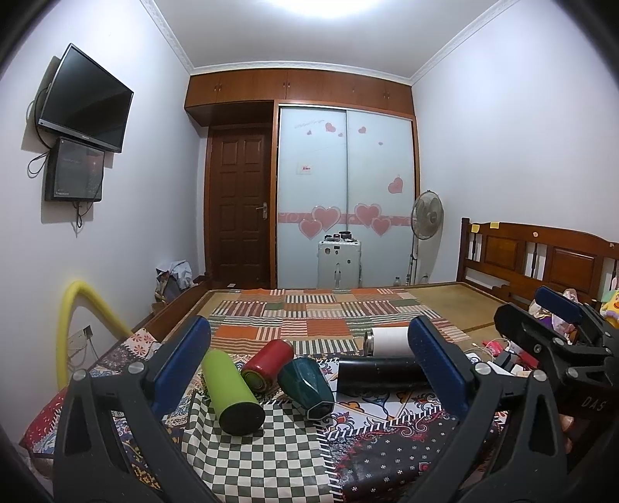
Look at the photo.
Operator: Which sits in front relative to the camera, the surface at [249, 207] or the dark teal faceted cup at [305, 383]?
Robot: the dark teal faceted cup at [305, 383]
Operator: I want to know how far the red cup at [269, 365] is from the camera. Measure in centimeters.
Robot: approx. 35.7 cm
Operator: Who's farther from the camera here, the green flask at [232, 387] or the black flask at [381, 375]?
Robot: the black flask
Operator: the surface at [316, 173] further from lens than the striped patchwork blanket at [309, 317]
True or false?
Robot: true
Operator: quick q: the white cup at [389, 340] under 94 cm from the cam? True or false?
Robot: true
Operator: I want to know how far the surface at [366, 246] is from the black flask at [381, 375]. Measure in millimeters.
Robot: approx. 2117 mm
